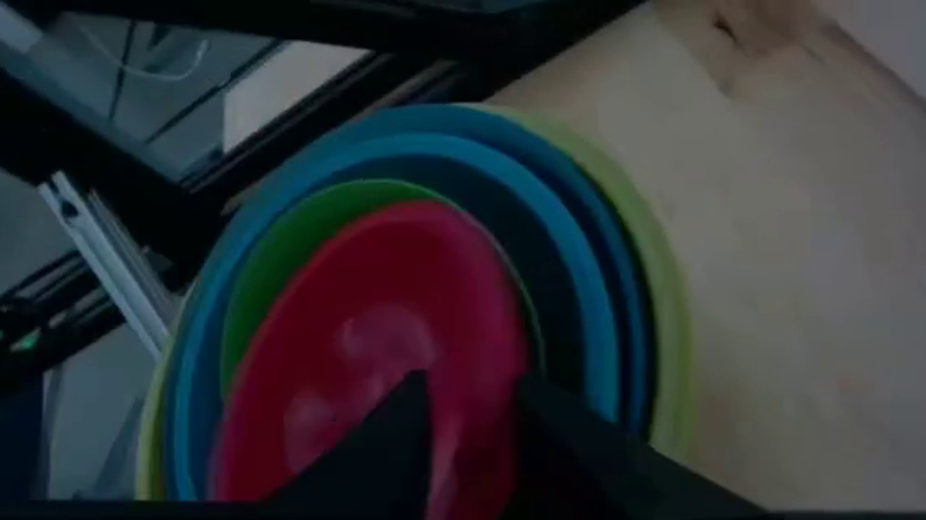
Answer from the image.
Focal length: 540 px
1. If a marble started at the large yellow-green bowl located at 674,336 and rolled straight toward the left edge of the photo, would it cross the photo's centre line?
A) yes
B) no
A
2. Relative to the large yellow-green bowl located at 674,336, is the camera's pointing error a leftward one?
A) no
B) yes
B
